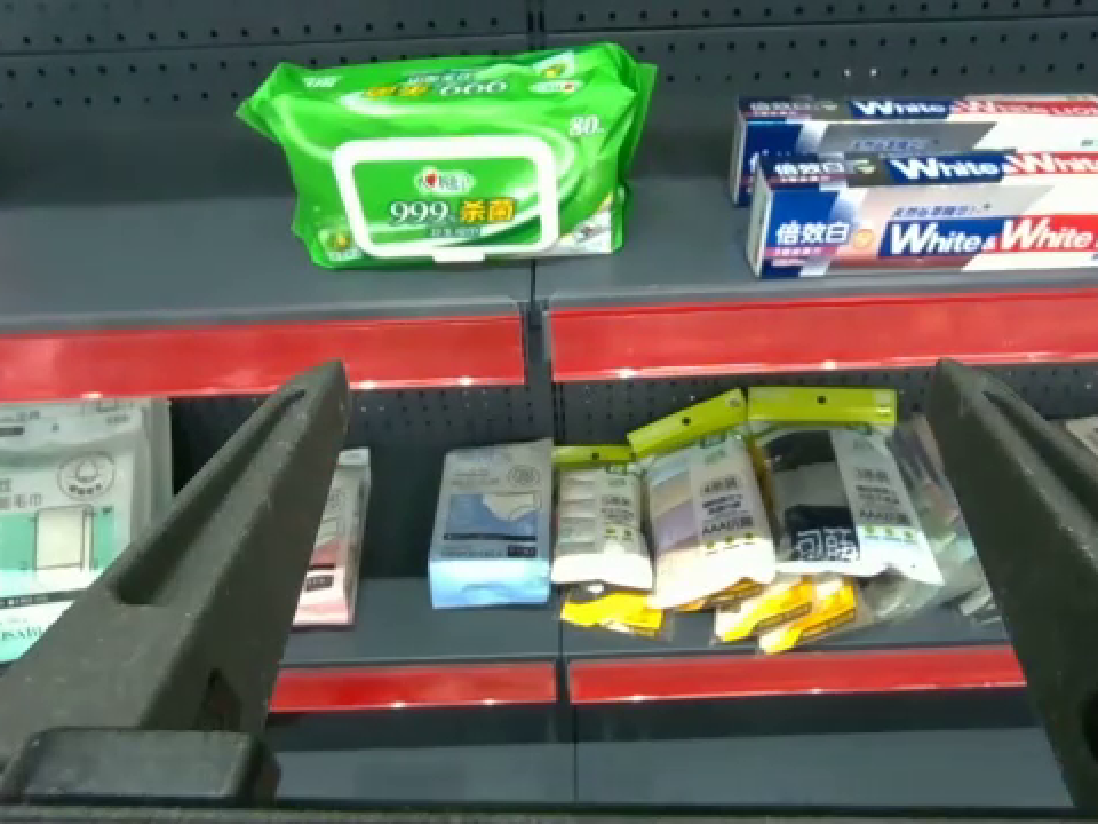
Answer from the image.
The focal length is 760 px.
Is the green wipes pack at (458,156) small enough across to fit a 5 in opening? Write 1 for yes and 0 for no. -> 1
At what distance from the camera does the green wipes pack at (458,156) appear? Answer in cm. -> 38.9 cm
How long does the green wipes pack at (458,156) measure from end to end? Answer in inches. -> 7.3 in
